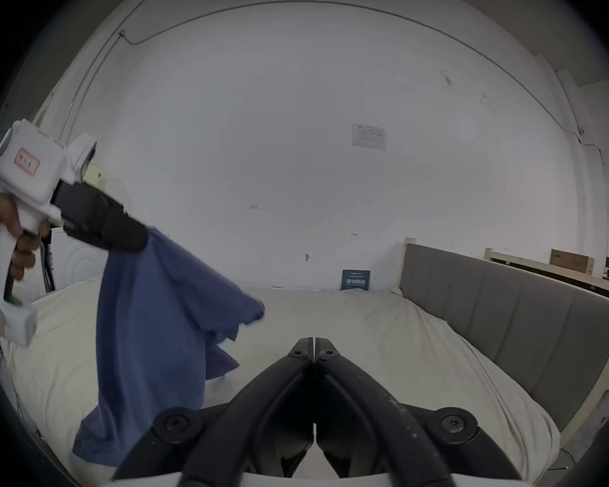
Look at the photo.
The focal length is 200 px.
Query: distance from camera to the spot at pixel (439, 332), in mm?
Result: 542mm.
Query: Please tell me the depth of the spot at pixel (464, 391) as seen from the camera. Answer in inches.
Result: 11.1in.
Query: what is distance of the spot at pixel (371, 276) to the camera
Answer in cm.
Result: 119.9cm.
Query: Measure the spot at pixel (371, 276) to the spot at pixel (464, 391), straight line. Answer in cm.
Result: 93.0cm.
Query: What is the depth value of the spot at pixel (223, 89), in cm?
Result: 108.3cm.
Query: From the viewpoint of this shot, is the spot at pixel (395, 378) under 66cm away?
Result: Yep.
